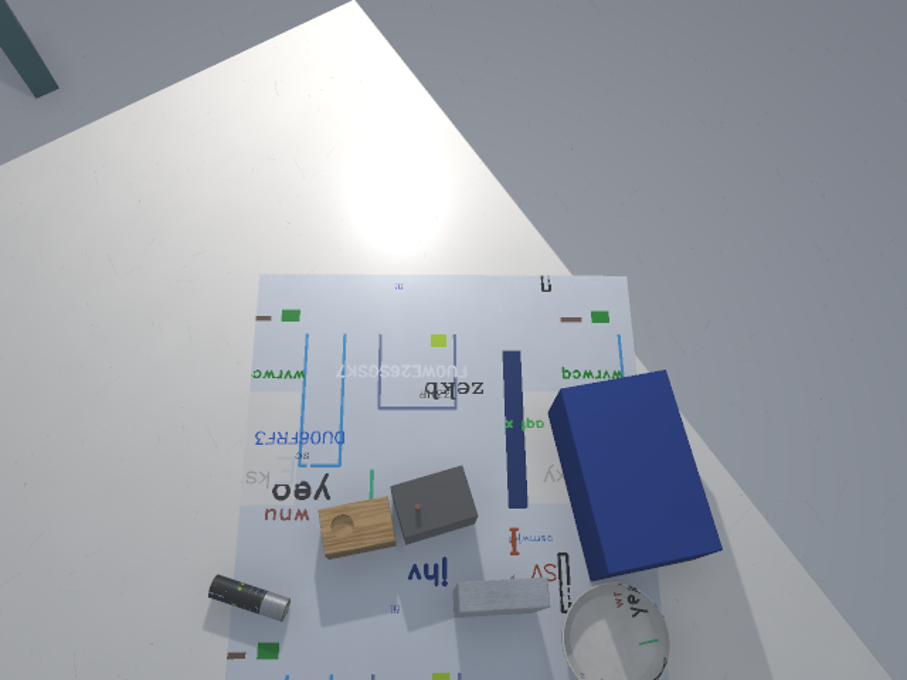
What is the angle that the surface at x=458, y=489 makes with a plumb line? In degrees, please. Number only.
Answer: 90
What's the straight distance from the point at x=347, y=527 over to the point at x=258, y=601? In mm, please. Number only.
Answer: 99
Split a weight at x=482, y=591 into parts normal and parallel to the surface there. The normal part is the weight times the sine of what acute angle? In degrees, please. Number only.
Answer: 90
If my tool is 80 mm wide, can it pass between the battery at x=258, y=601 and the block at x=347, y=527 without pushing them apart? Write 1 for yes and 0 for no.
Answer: 0
